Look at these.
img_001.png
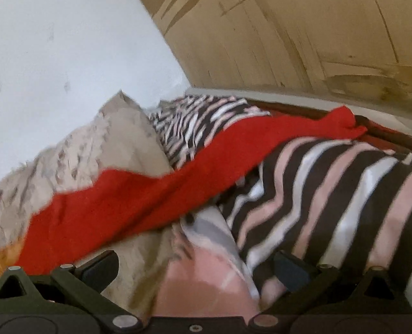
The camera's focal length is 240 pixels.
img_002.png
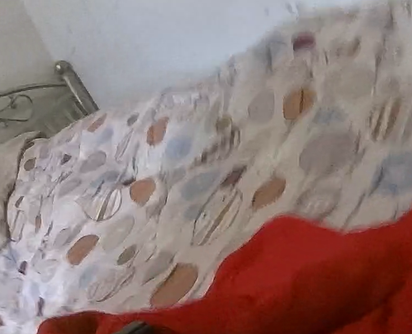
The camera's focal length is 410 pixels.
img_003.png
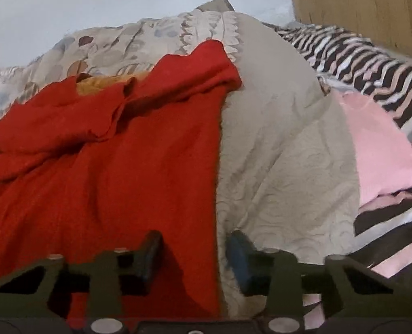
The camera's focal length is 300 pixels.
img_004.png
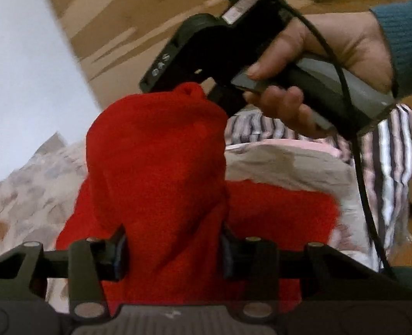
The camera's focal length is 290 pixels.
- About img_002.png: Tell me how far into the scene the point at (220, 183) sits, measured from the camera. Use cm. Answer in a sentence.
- It's roughly 55.8 cm from the lens.
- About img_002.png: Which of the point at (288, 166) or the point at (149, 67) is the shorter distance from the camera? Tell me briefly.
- The point at (288, 166).
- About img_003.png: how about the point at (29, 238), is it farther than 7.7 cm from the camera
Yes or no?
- Yes.
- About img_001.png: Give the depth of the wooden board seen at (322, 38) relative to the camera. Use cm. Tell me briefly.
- Depth: 36.1 cm.
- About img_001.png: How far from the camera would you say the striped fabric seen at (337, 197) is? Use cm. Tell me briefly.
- Close to 13.1 cm.
